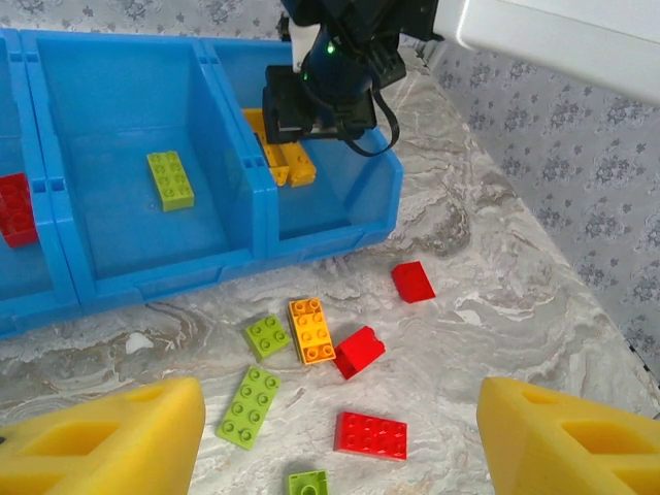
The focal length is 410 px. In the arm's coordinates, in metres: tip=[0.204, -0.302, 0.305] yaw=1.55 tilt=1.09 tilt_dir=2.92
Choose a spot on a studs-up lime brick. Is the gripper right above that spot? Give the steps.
Studs-up lime brick: at (241, 423)
Where the gripper would land: (212, 489)
Error right in the image ≈ 0.015 m
Error up in the image ≈ 0.048 m
Image right, in the arm's axes = (cos(yaw), sin(yaw)) = (cos(1.55), sin(1.55)) = (0.021, 1.000)
Image up, in the arm's axes = (-sin(yaw), cos(yaw)) = (-1.000, 0.021)
Move = error right × image right + error up × image up = 0.015 × (0.021, 1.000) + 0.048 × (-1.000, 0.021) = (-0.048, 0.016) m
Goal = tip + move = (0.204, -0.302) + (-0.048, 0.016) = (0.156, -0.286) m
Distance to move = √((-0.048)² + 0.016²) = 0.051 m
Lined up (within 0.02 m)? 0.051 ≥ 0.02, so no
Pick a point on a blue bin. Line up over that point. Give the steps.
Blue bin: at (24, 299)
Where the gripper would land: (212, 489)
Error right in the image ≈ -0.156 m
Error up in the image ≈ 0.109 m
Image right, in the arm's axes = (cos(yaw), sin(yaw)) = (cos(1.55), sin(1.55)) = (0.021, 1.000)
Image up, in the arm's axes = (-sin(yaw), cos(yaw)) = (-1.000, 0.021)
Move = error right × image right + error up × image up = -0.156 × (0.021, 1.000) + 0.109 × (-1.000, 0.021) = (-0.112, -0.154) m
Goal = tip + move = (0.204, -0.302) + (-0.112, -0.154) = (0.092, -0.456) m
Distance to move = √((-0.112)² + (-0.154)²) = 0.190 m
Lined up before the move (within 0.02 m)? 0.190 ≥ 0.02, so no
